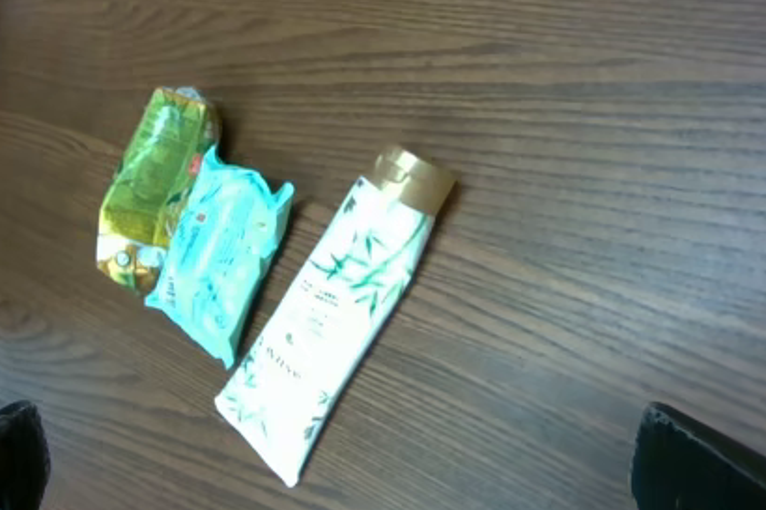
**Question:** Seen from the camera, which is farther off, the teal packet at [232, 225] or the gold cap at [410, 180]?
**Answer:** The teal packet

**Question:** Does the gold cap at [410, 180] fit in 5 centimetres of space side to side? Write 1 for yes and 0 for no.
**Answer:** 1

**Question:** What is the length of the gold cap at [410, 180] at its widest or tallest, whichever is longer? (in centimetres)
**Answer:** ~4.3 centimetres

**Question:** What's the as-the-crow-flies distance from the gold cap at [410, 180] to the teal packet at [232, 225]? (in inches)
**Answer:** ~5.3 inches

